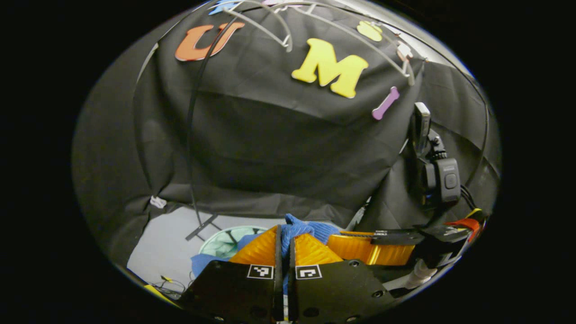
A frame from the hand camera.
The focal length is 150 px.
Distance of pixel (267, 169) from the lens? 83.1cm
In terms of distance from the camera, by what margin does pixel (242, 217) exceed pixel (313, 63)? 63.1cm
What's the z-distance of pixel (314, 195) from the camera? 108.4cm
